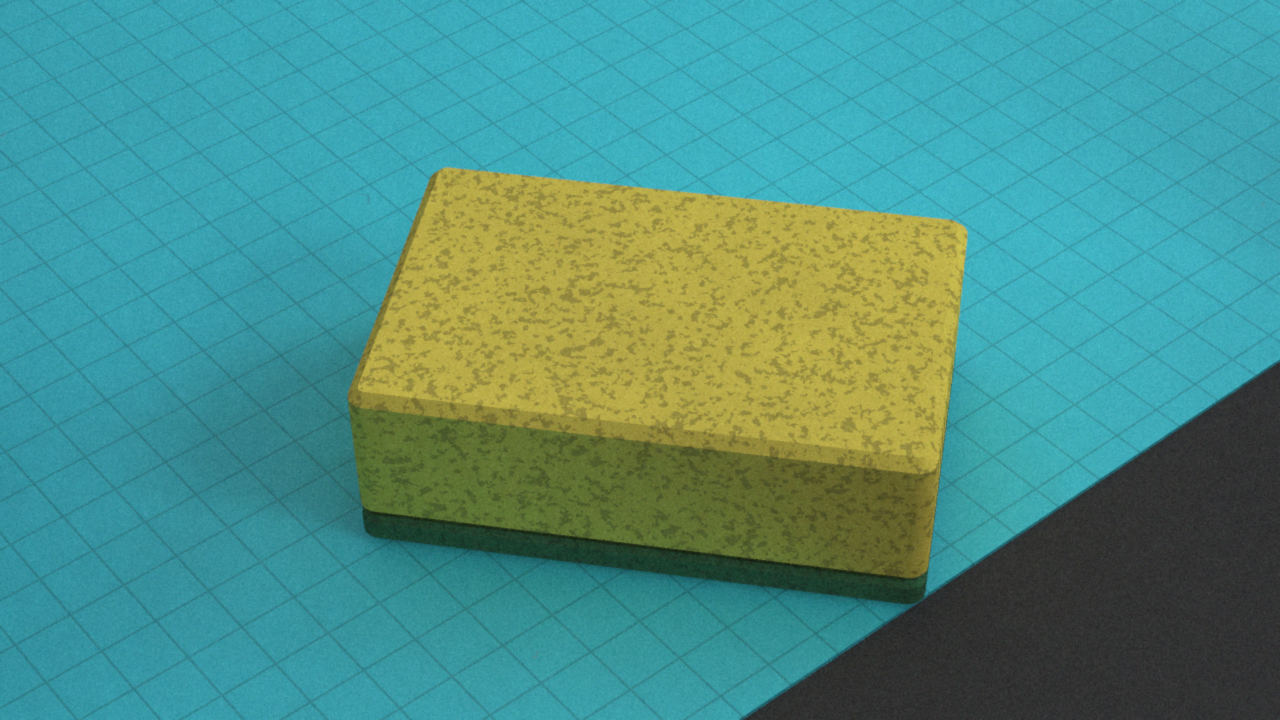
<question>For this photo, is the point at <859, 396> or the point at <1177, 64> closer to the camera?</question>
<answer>Of the point at <859, 396> and the point at <1177, 64>, the one in front from the camera's view is the point at <859, 396>.</answer>
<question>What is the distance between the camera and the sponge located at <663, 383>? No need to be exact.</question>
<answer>The estimated depth of the sponge located at <663, 383> from the camera is 17 inches.</answer>
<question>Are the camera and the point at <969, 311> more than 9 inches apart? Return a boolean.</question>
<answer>True</answer>
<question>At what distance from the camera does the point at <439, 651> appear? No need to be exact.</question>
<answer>Seen from the camera, the point at <439, 651> lies at a depth of 17 inches.</answer>
